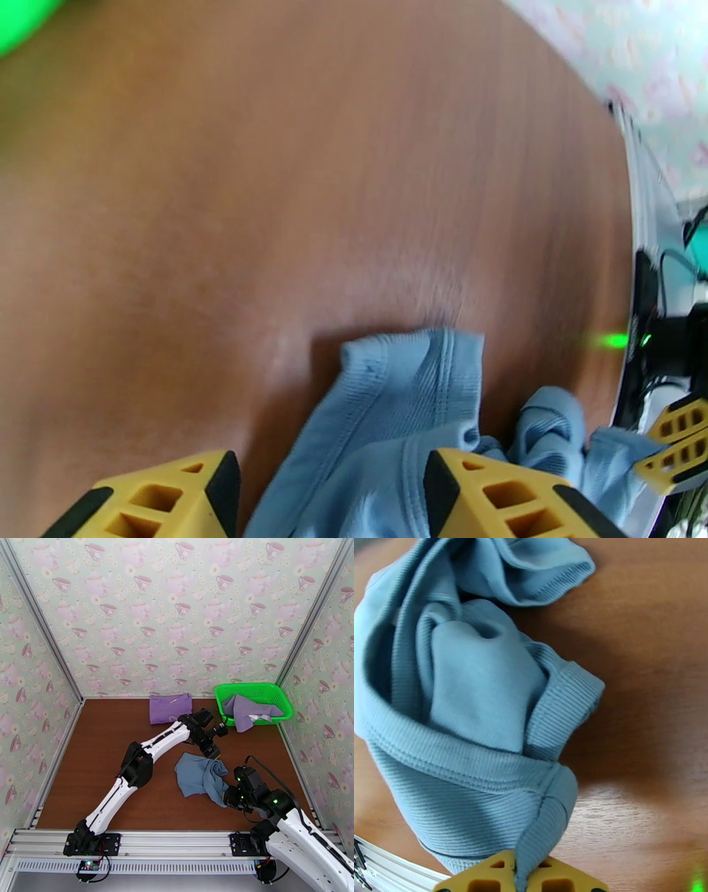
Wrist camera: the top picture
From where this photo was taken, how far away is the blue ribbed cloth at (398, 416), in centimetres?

It's roughly 15.0 centimetres from the lens.

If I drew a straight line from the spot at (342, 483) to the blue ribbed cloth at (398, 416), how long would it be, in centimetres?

I'd say 3.8 centimetres.

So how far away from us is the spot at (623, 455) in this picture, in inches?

About 5.6 inches from the camera.

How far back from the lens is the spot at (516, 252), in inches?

It's about 7.7 inches away.

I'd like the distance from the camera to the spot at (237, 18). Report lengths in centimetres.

Close to 14.0 centimetres.

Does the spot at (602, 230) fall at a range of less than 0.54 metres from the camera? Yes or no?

Yes.

